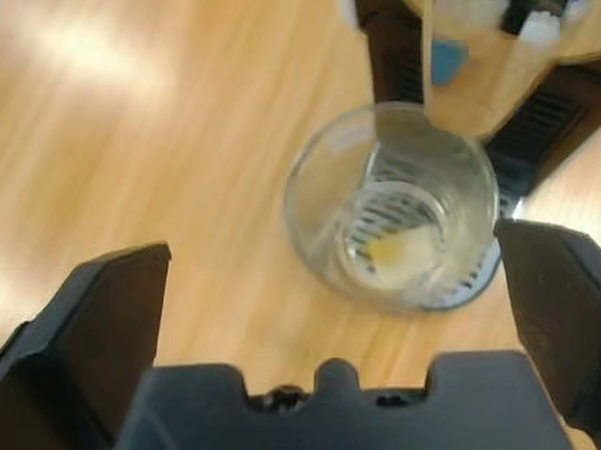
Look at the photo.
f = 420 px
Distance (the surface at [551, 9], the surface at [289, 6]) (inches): 9.8
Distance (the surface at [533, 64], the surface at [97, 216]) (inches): 10.7
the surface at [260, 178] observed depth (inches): 10.7
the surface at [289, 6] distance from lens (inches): 11.6
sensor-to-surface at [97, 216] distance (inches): 11.4
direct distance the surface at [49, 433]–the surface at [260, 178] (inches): 8.1
